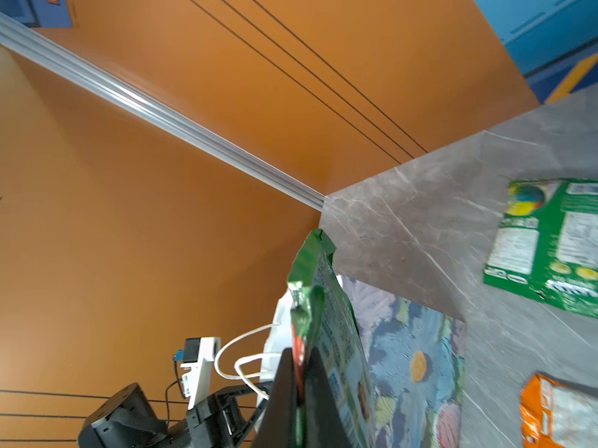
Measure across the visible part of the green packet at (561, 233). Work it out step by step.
Real span ≈ 15.8 cm
Opposite edges: (547, 303), (573, 178)
Span in pixels = √((573 - 547)² + (303 - 178)²) = 128 px
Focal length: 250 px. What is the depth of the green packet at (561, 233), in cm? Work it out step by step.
Depth = focal length · real span / span in pixels = 250 · 15.8 / 128 = 30.9 cm
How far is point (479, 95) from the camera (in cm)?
43.9
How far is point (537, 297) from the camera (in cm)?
33.9
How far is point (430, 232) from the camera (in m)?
0.516
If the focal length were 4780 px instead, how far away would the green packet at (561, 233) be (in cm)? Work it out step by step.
Depth = focal length · real span / span in pixels = 4780 · 15.8 / 128 = 590.0 cm
